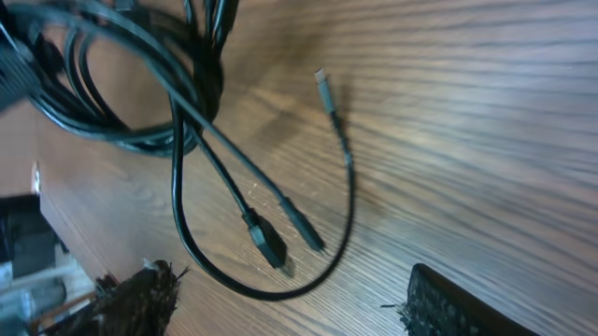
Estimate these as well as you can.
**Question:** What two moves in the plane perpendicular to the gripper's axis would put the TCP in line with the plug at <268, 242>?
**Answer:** left 1.6 centimeters; down 3.8 centimeters

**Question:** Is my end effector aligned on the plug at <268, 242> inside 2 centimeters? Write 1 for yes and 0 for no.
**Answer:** 0

